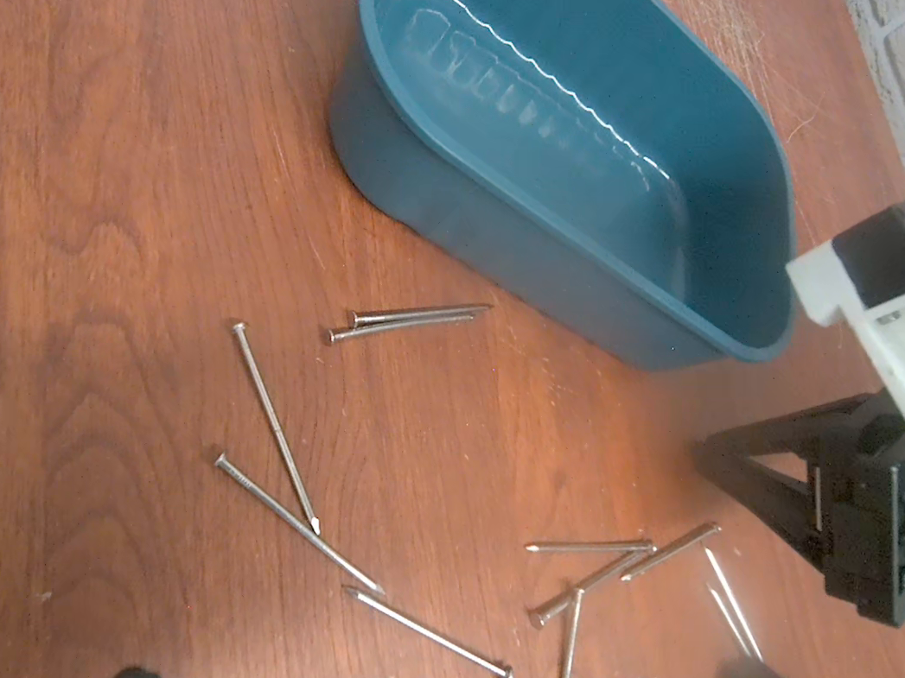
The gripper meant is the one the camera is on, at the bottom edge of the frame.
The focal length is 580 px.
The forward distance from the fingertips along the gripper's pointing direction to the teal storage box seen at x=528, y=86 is 11.5 inches.
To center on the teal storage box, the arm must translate right.
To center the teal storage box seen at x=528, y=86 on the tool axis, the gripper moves 1.8 inches to the right and 2.5 inches up.
